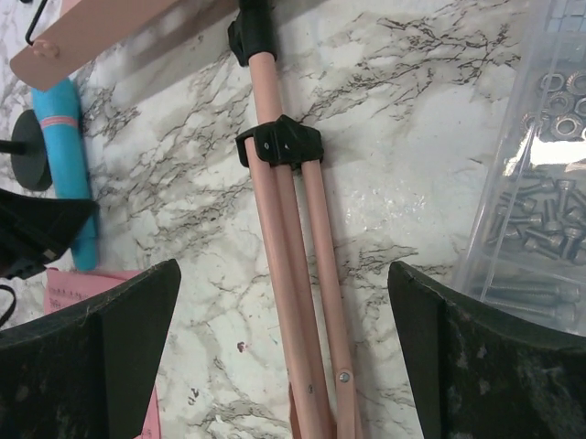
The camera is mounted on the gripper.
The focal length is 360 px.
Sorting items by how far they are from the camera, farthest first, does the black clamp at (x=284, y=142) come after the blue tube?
yes

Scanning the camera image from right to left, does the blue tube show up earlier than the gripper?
no

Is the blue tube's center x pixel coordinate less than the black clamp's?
yes

